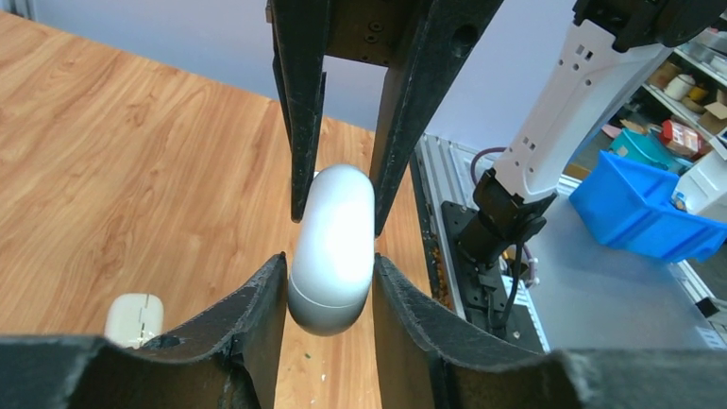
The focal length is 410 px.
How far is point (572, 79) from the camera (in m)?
0.377
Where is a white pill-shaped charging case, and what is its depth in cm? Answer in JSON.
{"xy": [333, 256], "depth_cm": 11.2}
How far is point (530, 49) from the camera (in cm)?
71.0
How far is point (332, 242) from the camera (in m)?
0.115
